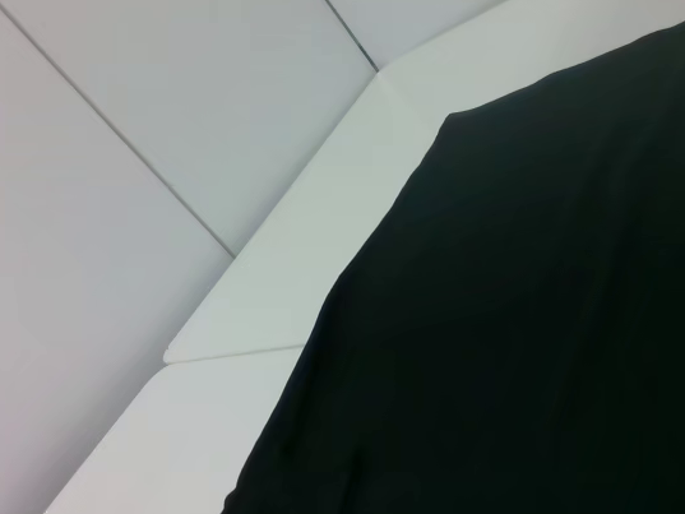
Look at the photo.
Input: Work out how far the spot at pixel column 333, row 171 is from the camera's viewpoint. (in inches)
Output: 36.6 inches
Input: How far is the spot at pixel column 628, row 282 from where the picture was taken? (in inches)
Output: 17.1 inches
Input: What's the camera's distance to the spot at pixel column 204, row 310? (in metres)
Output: 0.865 metres
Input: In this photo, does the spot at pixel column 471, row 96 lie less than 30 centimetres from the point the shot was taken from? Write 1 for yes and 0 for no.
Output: 0
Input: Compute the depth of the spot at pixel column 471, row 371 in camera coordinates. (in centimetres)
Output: 46.3 centimetres
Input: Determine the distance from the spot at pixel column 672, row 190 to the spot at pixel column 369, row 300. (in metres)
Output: 0.238 metres
